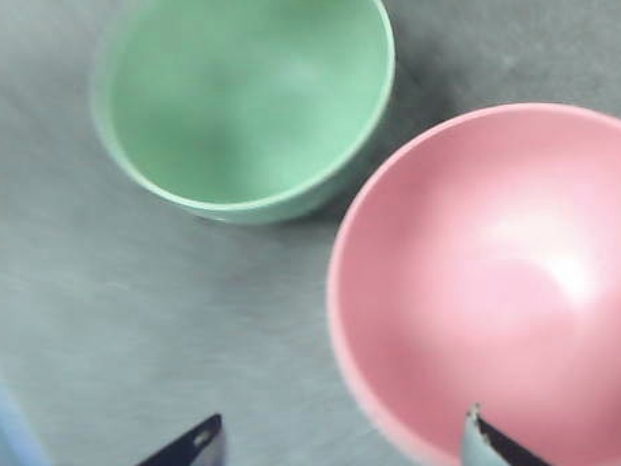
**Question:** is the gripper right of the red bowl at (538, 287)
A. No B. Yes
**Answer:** A.

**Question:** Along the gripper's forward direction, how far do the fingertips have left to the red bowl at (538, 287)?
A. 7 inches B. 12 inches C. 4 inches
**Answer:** A.

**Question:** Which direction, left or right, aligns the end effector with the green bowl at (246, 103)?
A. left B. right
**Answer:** A.

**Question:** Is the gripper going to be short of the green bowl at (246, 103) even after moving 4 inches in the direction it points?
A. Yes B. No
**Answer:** A.

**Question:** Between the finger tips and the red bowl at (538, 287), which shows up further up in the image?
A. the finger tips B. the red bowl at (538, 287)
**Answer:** B.

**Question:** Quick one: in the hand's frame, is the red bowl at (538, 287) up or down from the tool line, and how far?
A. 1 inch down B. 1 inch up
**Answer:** A.

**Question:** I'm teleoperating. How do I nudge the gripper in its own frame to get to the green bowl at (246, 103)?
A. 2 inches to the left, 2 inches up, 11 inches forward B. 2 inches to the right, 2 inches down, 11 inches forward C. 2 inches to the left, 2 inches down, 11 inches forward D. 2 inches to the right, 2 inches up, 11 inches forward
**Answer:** A.

